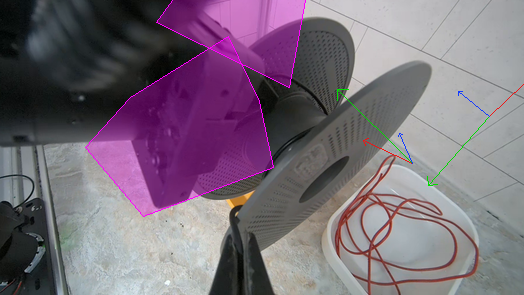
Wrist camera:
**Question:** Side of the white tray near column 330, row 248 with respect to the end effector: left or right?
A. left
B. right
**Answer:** B

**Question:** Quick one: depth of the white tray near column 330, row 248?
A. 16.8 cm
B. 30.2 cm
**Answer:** B

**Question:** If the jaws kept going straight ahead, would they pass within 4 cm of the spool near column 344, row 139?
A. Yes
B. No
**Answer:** B

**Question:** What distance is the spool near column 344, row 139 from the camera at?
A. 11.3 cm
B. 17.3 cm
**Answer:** A

